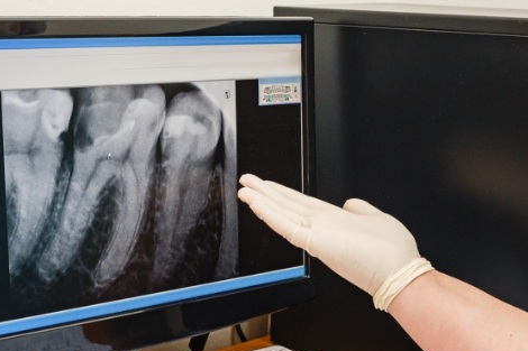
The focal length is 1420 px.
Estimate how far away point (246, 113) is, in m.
1.408
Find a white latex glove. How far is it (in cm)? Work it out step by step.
Location: (342, 237)
Edges: (240, 183), (418, 275)
Apparent size = √((418 - 240)² + (275 - 183)²) = 200 px
Actual size ≈ 18.0 cm
Depth = focal length · actual size / apparent size = 1420 · 18.0 / 200 = 127.8 cm
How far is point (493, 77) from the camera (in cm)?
138.6
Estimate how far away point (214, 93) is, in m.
1.379
